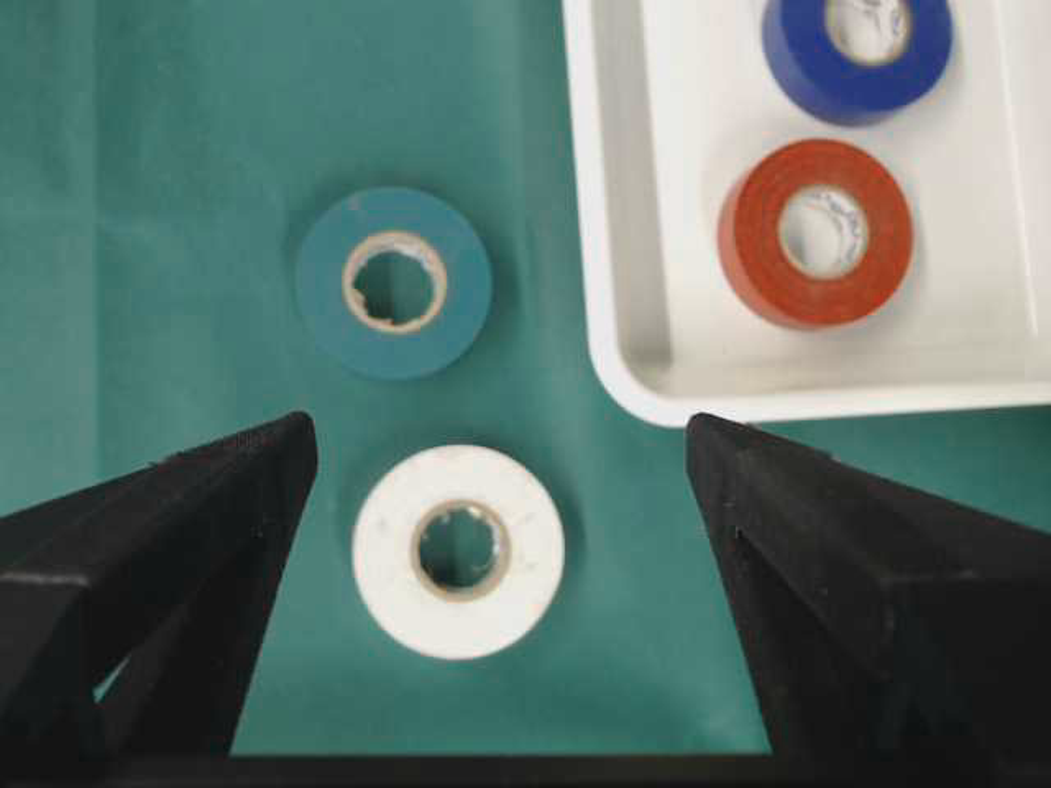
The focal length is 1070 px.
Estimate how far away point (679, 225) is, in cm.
41.8
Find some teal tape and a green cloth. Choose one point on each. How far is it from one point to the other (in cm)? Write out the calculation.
Teal tape: at (396, 353), depth ≈ 38.1 cm
Green cloth: at (181, 138), depth ≈ 38.9 cm
Gap in the image plane ≈ 11.2 cm
Depth gap = 38.9 − 38.1 = 0.8 cm
Straight-line distance = √(gap in the image plane² + depth gap²) = √(11.2² + 0.8²) = 11.2 cm
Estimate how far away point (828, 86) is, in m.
0.414
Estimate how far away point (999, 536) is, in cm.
9.8
